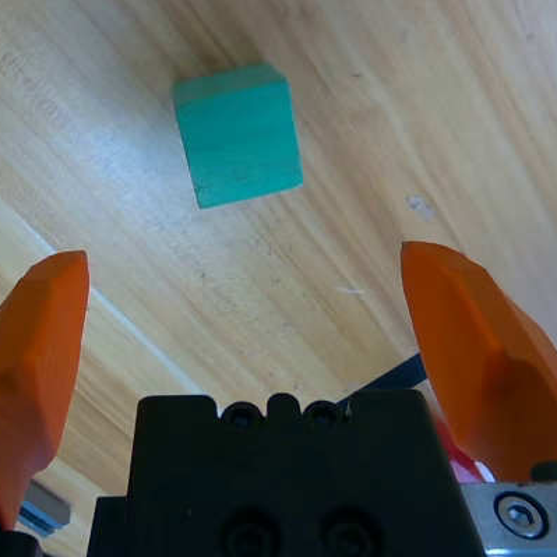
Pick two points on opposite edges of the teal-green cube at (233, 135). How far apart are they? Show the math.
Real size ≈ 4.0 cm
Endpoints: (182, 147), (293, 122)
Size in pixels = √((293 − 182)² + (147 − 122)²) = 114 px
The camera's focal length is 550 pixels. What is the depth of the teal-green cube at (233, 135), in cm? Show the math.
Distance = focal length × real size ÷ size in pixels = 550 × 4.0 ÷ 114 = 19.3 cm
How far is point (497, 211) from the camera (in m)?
0.26
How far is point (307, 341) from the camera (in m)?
0.29
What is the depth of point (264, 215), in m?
0.25
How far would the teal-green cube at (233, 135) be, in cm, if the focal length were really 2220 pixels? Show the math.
Distance = focal length × real size ÷ size in pixels = 2220 × 4.0 ÷ 114 = 77.9 cm
